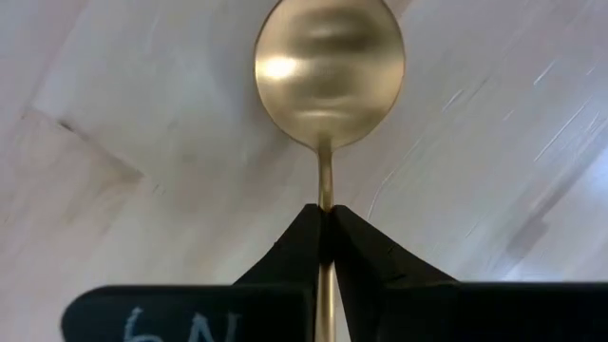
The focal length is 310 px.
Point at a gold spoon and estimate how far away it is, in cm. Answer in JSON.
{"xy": [330, 52], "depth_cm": 10.2}
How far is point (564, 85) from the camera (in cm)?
12.1
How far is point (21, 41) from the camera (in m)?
0.100
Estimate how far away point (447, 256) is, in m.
0.136
